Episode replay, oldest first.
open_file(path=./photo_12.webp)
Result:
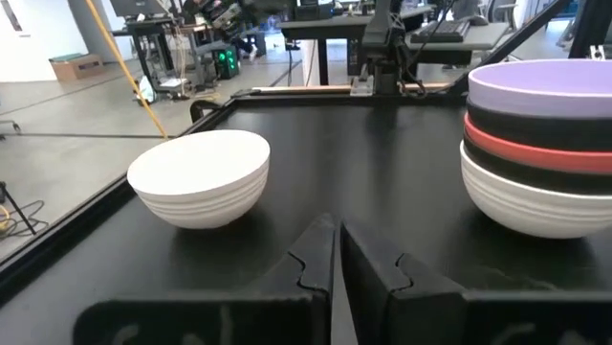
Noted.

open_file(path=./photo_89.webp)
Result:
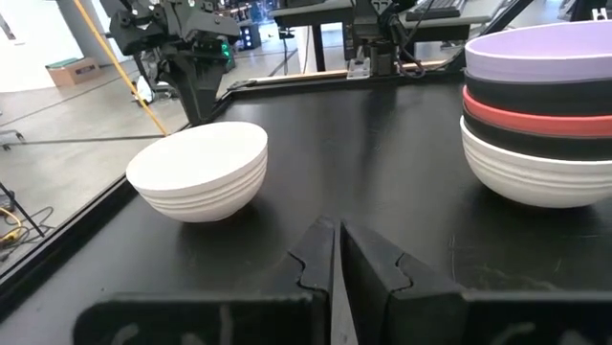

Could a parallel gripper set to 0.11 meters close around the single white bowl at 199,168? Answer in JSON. {"result": false}
